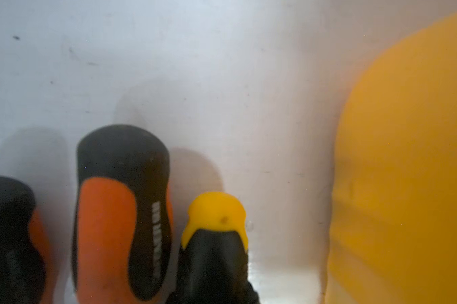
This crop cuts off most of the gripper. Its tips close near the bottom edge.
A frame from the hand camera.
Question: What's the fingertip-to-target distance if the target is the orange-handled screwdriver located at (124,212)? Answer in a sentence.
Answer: The orange-handled screwdriver located at (124,212) lies roughly 5.8 cm from the fingertips.

